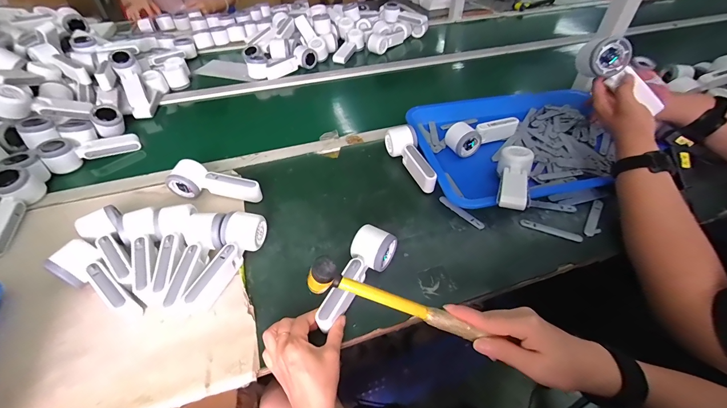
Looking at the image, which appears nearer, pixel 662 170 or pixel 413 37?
pixel 662 170

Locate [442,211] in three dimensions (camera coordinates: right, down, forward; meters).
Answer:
(0.145, 0.014, 0.584)

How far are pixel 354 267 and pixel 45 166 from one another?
0.68 meters

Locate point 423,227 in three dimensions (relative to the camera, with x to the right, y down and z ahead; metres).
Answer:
(0.105, 0.040, 0.557)

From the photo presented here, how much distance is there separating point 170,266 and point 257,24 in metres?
1.05

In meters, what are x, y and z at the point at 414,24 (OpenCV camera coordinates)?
(0.183, -0.650, 1.152)

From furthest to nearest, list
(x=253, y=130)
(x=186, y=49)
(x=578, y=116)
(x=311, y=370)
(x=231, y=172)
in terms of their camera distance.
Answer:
(x=253, y=130), (x=186, y=49), (x=578, y=116), (x=231, y=172), (x=311, y=370)

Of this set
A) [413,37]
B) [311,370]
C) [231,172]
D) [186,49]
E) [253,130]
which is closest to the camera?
[311,370]

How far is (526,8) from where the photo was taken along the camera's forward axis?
4.702 feet

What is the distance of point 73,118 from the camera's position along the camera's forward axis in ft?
2.32

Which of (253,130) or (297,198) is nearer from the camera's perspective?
(297,198)

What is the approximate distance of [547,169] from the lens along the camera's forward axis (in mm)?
639

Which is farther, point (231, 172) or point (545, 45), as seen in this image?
point (545, 45)

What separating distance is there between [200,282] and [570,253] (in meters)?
0.57

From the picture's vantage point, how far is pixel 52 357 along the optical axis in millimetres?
420

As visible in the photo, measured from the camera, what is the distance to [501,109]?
80.7cm

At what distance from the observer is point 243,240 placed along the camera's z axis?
1.625 feet

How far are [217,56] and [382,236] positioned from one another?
1.05m

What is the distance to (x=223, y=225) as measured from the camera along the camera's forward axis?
49.9 cm

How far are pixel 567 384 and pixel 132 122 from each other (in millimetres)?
980

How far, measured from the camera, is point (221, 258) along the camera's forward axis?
45.9cm

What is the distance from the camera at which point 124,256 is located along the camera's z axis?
1.549 ft

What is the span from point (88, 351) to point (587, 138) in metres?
0.98
